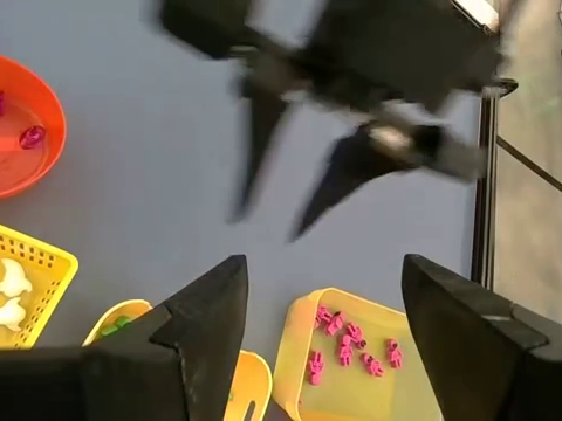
Query: More than 12 centimetres between the camera and point (247,59)? Reply YES or NO.
Result: YES.
Query: Does point (361,60) lie farther from the camera than point (509,380)? Reply YES or NO.
Result: YES.
Query: Which one is closer to the lens, point (36,124) or point (271,80), in this image?
Result: Point (271,80).
Query: Please determine whether point (214,20) is closer to the camera than point (66,45). Reply YES or NO.
Result: YES.
Query: If you measured straight from point (66,45) to point (36,124) with a ruler, what would you get, in cm?
Result: 9.0 centimetres.
